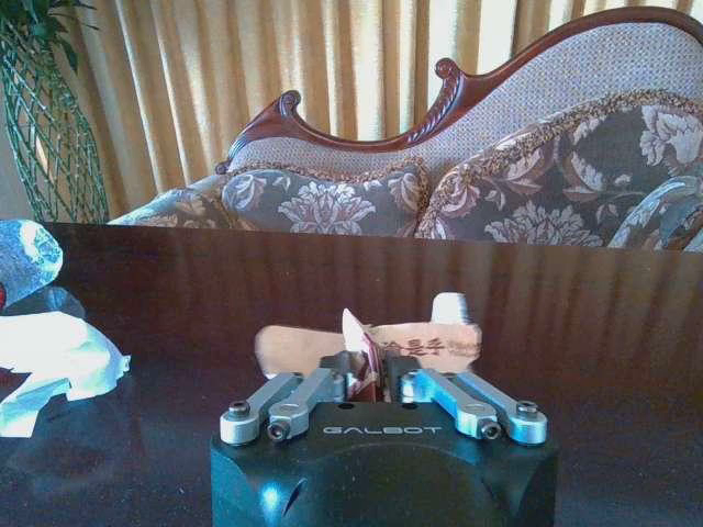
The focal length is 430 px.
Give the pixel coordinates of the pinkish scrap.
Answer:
[423,342]

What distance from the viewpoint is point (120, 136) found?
2400 millimetres

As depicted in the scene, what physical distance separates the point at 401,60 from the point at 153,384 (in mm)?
1963

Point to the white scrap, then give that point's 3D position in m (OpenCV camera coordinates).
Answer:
(55, 356), at (-0.143, 0.045, 0.209)

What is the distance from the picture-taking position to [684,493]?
0.173m

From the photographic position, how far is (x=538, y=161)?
1202mm

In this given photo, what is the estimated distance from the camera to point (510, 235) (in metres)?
1.225

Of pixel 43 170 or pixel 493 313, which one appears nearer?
pixel 493 313

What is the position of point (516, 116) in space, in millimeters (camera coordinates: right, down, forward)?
(536, -471, 1354)

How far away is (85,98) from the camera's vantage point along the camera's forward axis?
2.325 meters

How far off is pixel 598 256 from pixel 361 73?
182.8 cm

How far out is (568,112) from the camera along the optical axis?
1.165m

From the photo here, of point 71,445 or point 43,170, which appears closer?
point 71,445

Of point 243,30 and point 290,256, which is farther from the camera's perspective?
point 243,30

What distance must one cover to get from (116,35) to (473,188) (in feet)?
6.699

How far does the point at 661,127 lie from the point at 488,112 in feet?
1.612

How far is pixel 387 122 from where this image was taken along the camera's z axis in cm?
203.9

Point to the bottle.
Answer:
[22,258]

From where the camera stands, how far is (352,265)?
0.389 meters

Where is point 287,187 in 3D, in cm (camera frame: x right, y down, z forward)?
(-19.9, -26.1, 143.1)
